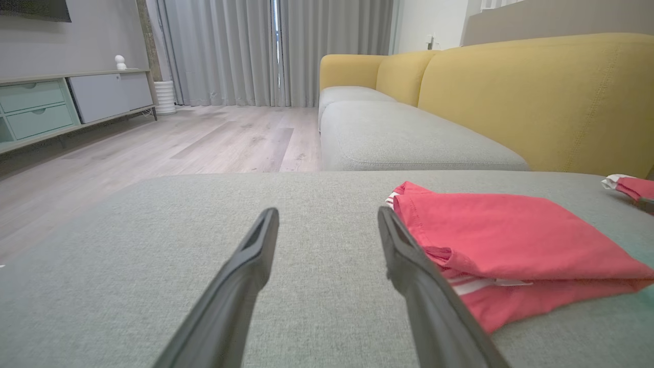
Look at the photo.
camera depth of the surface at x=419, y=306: 0.069 m.
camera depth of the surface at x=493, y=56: 0.917 m.
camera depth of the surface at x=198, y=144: 1.850 m.
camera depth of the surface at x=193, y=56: 3.269 m.
